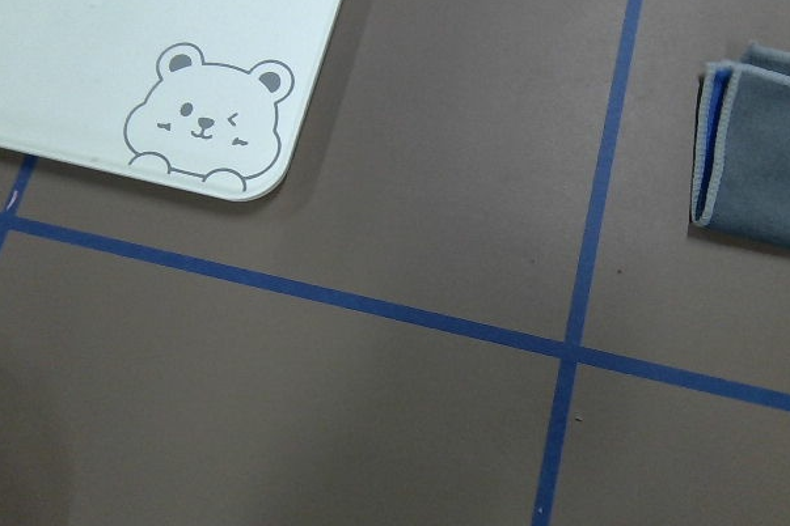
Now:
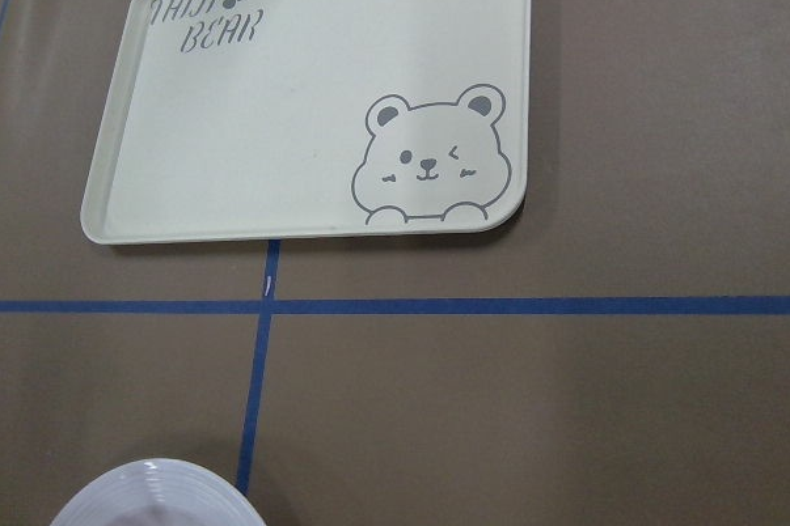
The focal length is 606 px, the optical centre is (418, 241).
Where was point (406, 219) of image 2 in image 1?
[170, 170]
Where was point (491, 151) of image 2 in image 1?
[268, 127]
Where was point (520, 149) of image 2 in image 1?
[292, 134]
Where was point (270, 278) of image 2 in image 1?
[17, 192]
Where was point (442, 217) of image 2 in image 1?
[203, 178]
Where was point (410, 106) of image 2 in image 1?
[205, 61]
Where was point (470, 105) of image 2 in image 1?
[261, 78]
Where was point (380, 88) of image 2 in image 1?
[181, 33]
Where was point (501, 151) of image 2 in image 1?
[276, 130]
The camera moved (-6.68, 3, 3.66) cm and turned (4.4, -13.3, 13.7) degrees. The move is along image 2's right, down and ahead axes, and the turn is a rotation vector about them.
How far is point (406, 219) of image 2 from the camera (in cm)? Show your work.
In image 1: (170, 170)
Lens distortion: small
Corrected for the turn = (170, 170) rotated by (-4.4, 13.3, -13.7) degrees = (318, 260)
Parallax in x = 318 - 406 = -88 px
Pixels from centre = 318 - 418 = -100 px
Depth = (focal length · move right - pixels from centre · move ahead) / parallax = (606 · (-6.68) - (-100) · 3.66) / (-88) = (-4048.08 - (-366)) / (-88) = -3682.08 / (-88) = 41.8 cm
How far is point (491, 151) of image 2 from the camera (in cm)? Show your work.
In image 1: (268, 127)
Lens distortion: small
Corrected for the turn = (268, 127) rotated by (-4.4, 13.3, -13.7) degrees = (395, 198)
Parallax in x = 395 - 491 = -96 px
Pixels from centre = 395 - 418 = -23 px
Depth = (focal length · move right - pixels from centre · move ahead) / parallax = (606 · (-6.68) - (-23) · 3.66) / (-96) = (-4048.08 - (-84.18)) / (-96) = -3963.9 / (-96) = 41.3 cm
